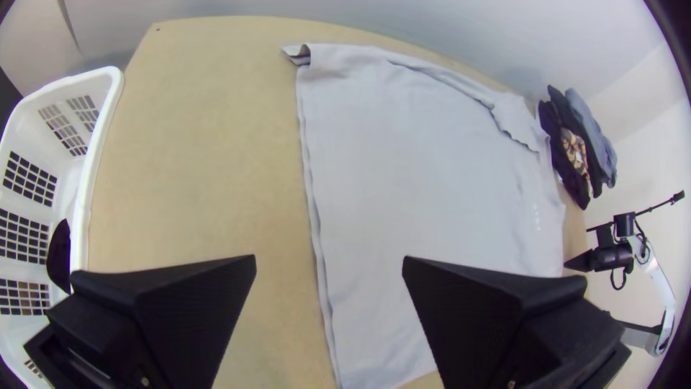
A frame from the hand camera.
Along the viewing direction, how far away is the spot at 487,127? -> around 40.4 cm
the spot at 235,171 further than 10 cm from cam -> yes
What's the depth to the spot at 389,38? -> around 39.9 cm
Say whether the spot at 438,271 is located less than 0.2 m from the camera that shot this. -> yes
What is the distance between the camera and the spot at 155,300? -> around 4.4 cm
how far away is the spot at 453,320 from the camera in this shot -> around 6.5 cm
